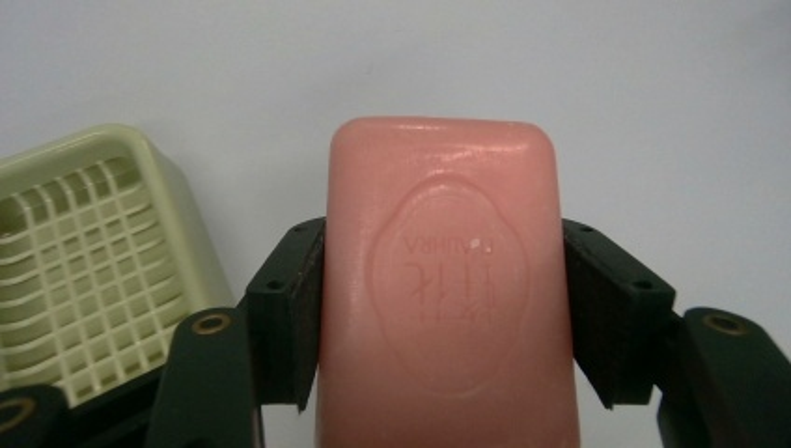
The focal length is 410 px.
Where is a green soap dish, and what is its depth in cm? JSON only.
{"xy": [111, 271], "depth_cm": 16.5}
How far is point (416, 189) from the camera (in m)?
0.084
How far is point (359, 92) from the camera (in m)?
0.226
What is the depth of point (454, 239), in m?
0.082
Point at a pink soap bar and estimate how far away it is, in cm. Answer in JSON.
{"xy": [446, 370], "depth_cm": 7.6}
